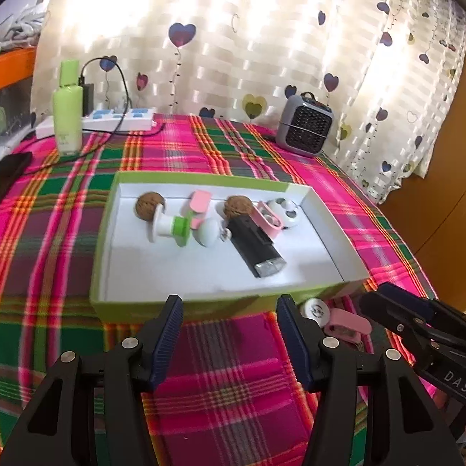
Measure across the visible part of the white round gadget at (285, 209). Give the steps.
Actual span ≈ 3.9 cm
Edge pixels: (277, 198), (296, 224)
Apparent span = √((296 - 277)² + (224 - 198)²) = 32 px
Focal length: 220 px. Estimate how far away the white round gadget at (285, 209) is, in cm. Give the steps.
Depth = focal length × actual span / apparent span = 220 × 3.9 / 32 = 26.8 cm
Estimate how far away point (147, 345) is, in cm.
7.4
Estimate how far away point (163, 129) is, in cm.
37.5
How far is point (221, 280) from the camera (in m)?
0.19
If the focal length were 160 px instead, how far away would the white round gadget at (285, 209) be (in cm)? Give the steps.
Depth = focal length × actual span / apparent span = 160 × 3.9 / 32 = 19.5 cm
